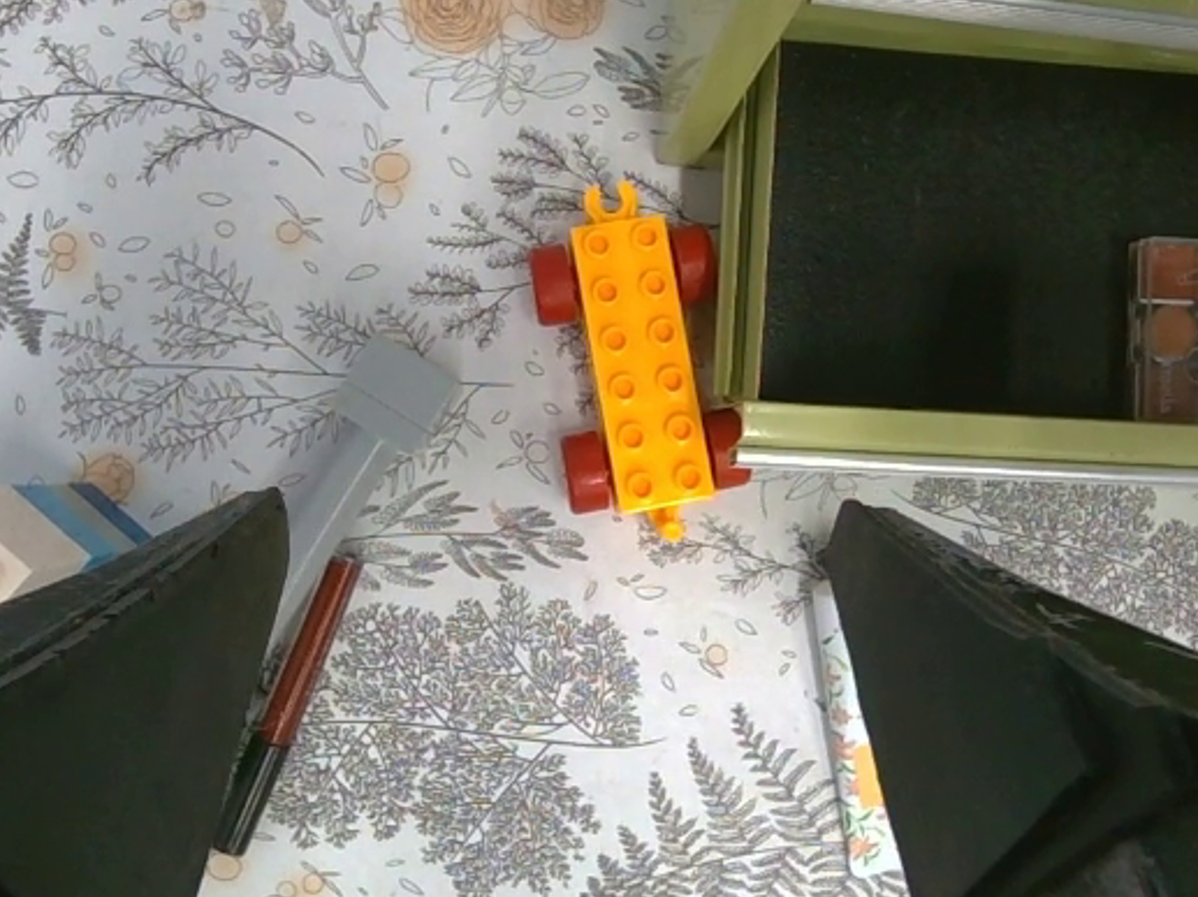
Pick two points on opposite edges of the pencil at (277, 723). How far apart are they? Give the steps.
True span ~ 10.4 cm
Edges: (223, 854), (346, 559)
Span in pixels = sqrt((346 - 223)**2 + (854 - 559)**2) = 320 px
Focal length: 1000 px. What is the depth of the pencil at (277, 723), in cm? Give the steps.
Distance = focal length * true span / span in pixels = 1000 * 10.4 / 320 = 32.5 cm
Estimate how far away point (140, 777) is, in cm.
10.1
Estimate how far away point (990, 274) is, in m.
0.34
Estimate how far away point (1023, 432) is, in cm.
28.7
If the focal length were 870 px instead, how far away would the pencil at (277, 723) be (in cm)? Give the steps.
Distance = focal length * true span / span in pixels = 870 * 10.4 / 320 = 28.3 cm
